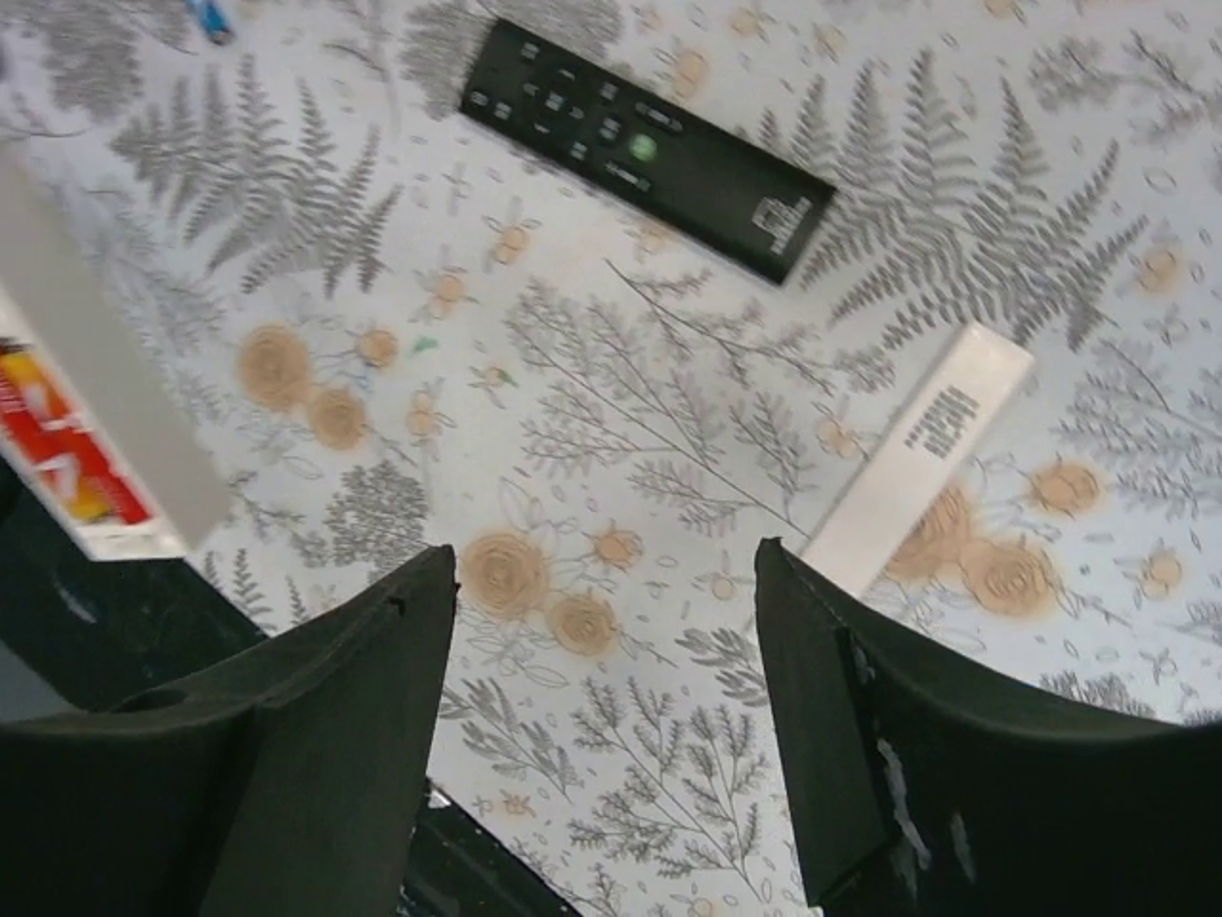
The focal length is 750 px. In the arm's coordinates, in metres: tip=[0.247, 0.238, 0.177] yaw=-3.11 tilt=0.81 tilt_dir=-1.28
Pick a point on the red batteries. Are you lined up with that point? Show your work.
Red batteries: at (58, 444)
Where the gripper would land if lowered straight down: (714, 475)
Error right in the picture ~ -0.113 m
Error up in the picture ~ 0.024 m
Picture right, in the arm's axes = (cos(yaw), sin(yaw)) = (cos(-3.11), sin(-3.11)) = (-1.000, -0.032)
Picture up, in the arm's axes = (-sin(yaw), cos(yaw)) = (0.032, -1.000)
Move = error right * picture right + error up * picture up = -0.113 * (-1.000, -0.032) + 0.024 * (0.032, -1.000) = (0.114, -0.020) m
Goal = tip + move = (0.247, 0.238) + (0.114, -0.020) = (0.361, 0.218) m
Length of the move = sqrt(0.114**2 + (-0.020)**2) = 0.116 m
Lined up (within 0.02 m)? 0.116 >= 0.02, so no
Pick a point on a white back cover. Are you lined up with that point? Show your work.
White back cover: at (921, 455)
Where the gripper would land if lowered straight down: (714, 475)
Error right in the picture ~ 0.078 m
Error up in the picture ~ 0.011 m
Picture right, in the arm's axes = (cos(yaw), sin(yaw)) = (cos(-3.11), sin(-3.11)) = (-1.000, -0.032)
Picture up, in the arm's axes = (-sin(yaw), cos(yaw)) = (0.032, -1.000)
Move = error right * picture right + error up * picture up = 0.078 * (-1.000, -0.032) + 0.011 * (0.032, -1.000) = (-0.078, -0.013) m
Goal = tip + move = (0.247, 0.238) + (-0.078, -0.013) = (0.169, 0.225) m
Length of the move = sqrt((-0.078)**2 + (-0.013)**2) = 0.079 m
Lined up (within 0.02 m)? 0.079 >= 0.02, so no
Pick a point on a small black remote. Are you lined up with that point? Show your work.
Small black remote: at (646, 146)
Where the gripper would land if lowered straight down: (714, 475)
Error right in the picture ~ -0.024 m
Error up in the picture ~ 0.126 m
Picture right, in the arm's axes = (cos(yaw), sin(yaw)) = (cos(-3.11), sin(-3.11)) = (-1.000, -0.032)
Picture up, in the arm's axes = (-sin(yaw), cos(yaw)) = (0.032, -1.000)
Move = error right * picture right + error up * picture up = -0.024 * (-1.000, -0.032) + 0.126 * (0.032, -1.000) = (0.028, -0.125) m
Goal = tip + move = (0.247, 0.238) + (0.028, -0.125) = (0.275, 0.113) m
Length of the move = sqrt(0.028**2 + (-0.125)**2) = 0.128 m
Lined up (within 0.02 m)? 0.128 >= 0.02, so no
